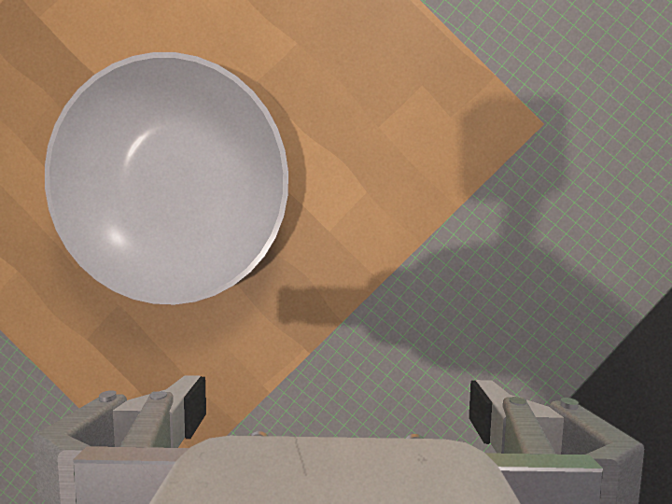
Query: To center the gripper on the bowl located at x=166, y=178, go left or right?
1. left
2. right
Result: 1. left
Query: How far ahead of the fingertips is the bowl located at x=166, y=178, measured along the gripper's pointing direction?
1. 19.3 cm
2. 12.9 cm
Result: 2. 12.9 cm
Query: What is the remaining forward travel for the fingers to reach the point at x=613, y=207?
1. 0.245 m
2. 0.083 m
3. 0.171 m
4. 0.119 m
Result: 4. 0.119 m
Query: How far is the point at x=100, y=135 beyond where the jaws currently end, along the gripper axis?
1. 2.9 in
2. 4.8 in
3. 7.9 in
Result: 2. 4.8 in
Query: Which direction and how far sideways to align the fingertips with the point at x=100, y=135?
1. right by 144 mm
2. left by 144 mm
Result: 2. left by 144 mm
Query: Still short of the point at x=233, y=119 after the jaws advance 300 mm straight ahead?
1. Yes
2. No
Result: 2. No
